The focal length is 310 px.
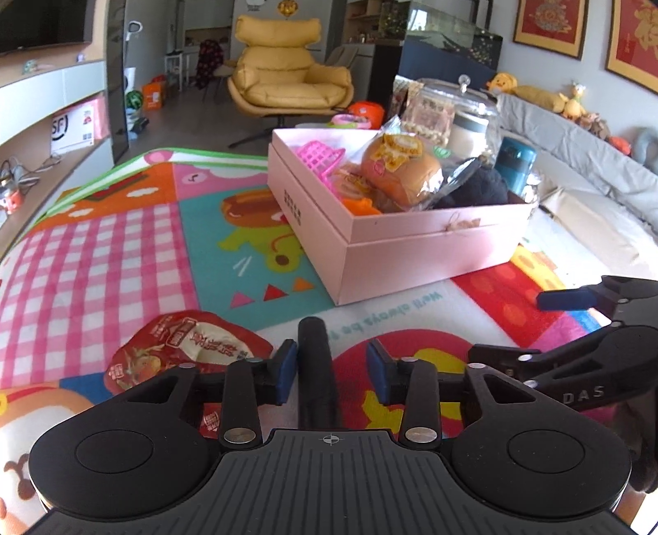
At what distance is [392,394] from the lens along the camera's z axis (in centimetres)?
9.7

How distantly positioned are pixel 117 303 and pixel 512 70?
2.798m

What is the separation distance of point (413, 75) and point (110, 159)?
2.089 m

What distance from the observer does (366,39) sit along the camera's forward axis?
3.345m

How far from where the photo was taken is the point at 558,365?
114mm

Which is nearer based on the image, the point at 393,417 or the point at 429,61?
the point at 393,417

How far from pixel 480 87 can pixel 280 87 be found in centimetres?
160.0

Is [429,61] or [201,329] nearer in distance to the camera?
[201,329]

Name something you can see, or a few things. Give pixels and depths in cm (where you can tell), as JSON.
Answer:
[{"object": "grey-covered sofa", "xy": [584, 165], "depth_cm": 130.1}, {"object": "pink plastic basket", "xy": [323, 159], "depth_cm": 28.4}, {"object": "wrapped bun", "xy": [401, 165], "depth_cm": 24.1}, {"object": "red snack packet", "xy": [185, 350], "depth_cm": 14.6}, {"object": "colourful play mat", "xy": [136, 255], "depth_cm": 22.0}, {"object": "yellow armchair", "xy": [288, 78]}]

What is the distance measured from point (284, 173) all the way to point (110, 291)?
17.7 cm

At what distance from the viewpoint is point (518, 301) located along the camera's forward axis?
233mm

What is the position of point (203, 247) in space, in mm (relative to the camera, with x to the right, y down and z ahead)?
(-103, -20, 239)

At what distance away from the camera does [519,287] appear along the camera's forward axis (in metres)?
0.248

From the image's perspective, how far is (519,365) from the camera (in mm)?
130

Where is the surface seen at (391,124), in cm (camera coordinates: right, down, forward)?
(6.3, -14.9, 28.2)

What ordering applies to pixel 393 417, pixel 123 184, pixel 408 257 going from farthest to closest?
pixel 123 184 → pixel 408 257 → pixel 393 417

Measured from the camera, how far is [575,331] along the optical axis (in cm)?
20.8

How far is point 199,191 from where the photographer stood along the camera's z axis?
0.315 meters
